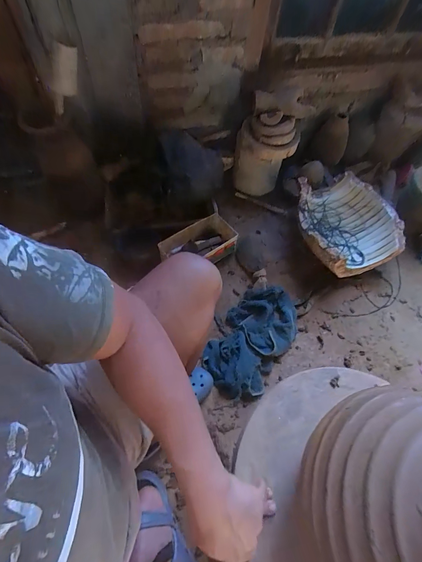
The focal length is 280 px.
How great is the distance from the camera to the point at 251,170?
1.01 m

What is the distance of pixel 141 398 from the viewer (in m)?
0.35

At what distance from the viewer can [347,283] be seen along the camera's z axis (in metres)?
0.94

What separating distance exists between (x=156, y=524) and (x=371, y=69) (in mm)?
1499

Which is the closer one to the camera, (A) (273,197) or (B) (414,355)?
(B) (414,355)

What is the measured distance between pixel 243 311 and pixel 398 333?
0.49 m

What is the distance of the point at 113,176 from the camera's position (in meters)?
1.09

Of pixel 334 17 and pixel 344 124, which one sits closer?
pixel 334 17

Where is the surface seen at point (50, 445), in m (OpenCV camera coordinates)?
(-0.119, 0.122, 0.210)

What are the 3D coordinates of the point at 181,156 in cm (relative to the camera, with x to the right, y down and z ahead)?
(-9.5, -39.9, 90.8)

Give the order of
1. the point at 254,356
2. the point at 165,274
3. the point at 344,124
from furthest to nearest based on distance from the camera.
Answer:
1. the point at 344,124
2. the point at 254,356
3. the point at 165,274

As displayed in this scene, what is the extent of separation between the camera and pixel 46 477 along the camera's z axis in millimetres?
201

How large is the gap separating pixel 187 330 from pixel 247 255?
593mm

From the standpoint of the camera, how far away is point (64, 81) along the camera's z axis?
2.360ft

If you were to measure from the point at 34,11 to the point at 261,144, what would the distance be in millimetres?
676

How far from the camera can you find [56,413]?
0.742 feet

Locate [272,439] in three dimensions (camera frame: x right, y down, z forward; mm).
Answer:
(105, 274, 488)

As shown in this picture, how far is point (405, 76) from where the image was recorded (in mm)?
967

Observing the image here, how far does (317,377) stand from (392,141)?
0.99 metres

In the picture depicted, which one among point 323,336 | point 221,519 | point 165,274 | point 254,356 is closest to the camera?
point 221,519

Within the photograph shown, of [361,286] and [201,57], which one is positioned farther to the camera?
[361,286]

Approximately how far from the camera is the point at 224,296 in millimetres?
869

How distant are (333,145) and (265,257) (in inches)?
22.03
